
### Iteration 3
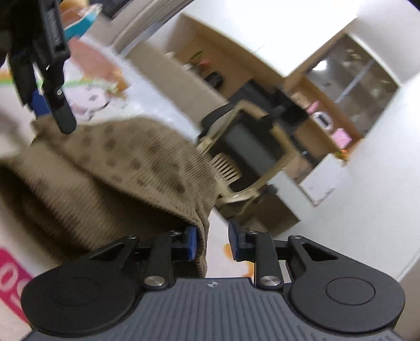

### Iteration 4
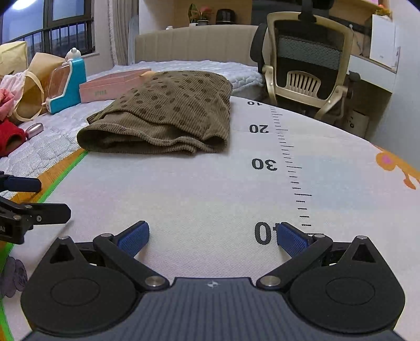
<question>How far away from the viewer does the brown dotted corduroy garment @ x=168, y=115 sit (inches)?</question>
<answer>approximately 9.4 inches</answer>
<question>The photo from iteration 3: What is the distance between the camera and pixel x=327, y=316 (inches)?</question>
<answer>approximately 1.4 inches</answer>
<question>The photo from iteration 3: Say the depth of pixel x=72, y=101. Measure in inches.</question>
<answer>approximately 10.4 inches</answer>
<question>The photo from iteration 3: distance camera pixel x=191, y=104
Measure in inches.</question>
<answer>approximately 59.2 inches</answer>
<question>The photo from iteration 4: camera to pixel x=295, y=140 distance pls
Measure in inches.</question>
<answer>approximately 10.6 inches</answer>
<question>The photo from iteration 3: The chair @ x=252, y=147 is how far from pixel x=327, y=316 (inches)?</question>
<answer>approximately 43.3 inches</answer>
